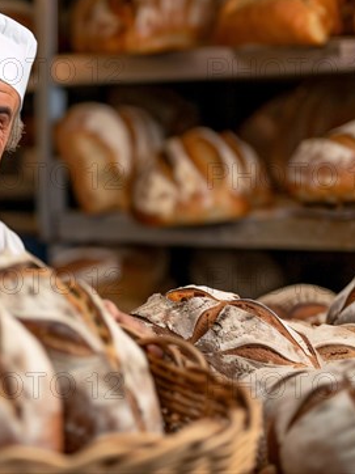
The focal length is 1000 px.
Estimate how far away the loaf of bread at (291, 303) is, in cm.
197.9
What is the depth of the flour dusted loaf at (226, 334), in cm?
134.0
